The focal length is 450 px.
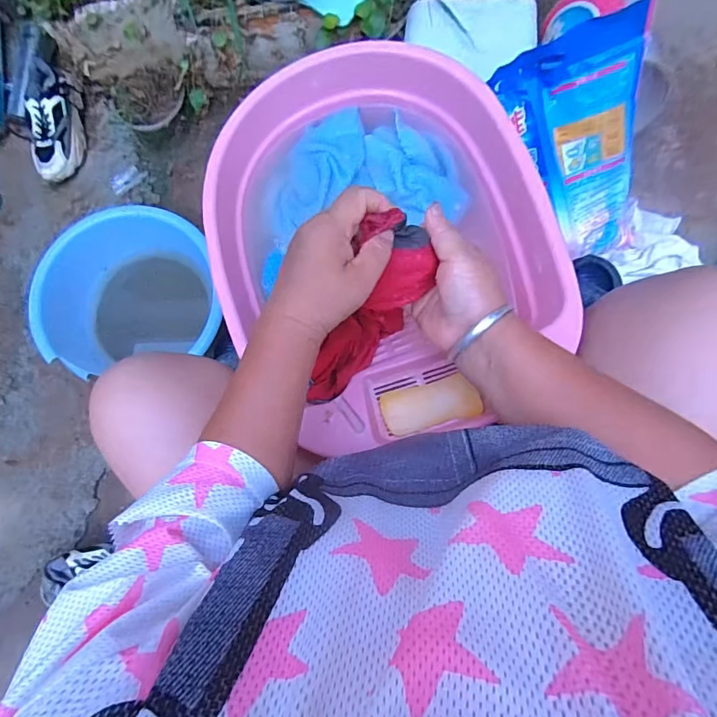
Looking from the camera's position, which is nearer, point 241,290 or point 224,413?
point 224,413

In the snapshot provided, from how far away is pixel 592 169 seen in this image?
0.789m

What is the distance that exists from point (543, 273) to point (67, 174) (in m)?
0.986

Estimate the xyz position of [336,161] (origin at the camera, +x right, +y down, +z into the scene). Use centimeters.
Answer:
(-3.1, -24.2, 58.9)

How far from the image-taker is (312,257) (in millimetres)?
338

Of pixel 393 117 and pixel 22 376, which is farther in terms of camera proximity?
pixel 22 376

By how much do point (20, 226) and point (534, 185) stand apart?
1055mm

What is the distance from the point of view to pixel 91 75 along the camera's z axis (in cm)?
97.7

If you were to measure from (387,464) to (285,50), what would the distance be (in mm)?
910

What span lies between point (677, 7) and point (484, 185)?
79.5 cm

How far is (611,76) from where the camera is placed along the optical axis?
0.712 metres

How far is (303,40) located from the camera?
0.907 meters

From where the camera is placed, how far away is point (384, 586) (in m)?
0.214

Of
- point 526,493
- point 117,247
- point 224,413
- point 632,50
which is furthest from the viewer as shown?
point 117,247

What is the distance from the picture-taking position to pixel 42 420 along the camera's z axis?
0.897m

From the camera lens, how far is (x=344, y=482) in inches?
12.19

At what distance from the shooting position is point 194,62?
2.994 ft

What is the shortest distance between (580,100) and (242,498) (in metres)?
0.765

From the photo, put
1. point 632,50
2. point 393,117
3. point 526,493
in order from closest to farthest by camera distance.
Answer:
point 526,493 → point 393,117 → point 632,50

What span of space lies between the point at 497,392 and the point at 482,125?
0.334 meters

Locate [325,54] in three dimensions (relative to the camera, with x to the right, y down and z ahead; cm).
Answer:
(-4.0, -34.3, 54.9)

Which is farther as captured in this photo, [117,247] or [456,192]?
[117,247]

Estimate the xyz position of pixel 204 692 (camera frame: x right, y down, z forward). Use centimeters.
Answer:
(-6.0, 13.2, 16.4)
